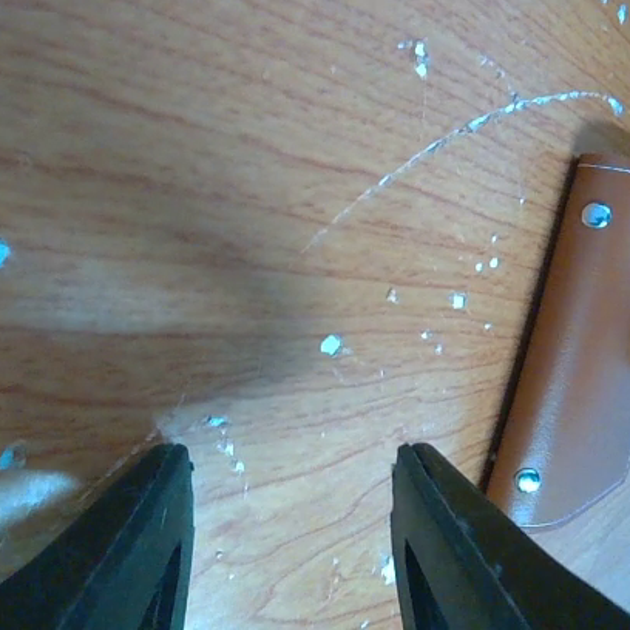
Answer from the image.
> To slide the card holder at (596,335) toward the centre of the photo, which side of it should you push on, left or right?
Right
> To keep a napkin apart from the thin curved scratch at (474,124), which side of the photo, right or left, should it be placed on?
Left
